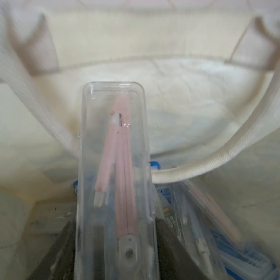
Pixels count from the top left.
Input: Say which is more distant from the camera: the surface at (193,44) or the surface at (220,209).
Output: The surface at (220,209).
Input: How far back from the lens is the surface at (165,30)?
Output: About 93 mm.
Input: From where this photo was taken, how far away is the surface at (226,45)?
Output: About 114 mm.
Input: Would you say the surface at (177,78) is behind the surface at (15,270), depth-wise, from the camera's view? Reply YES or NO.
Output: NO.
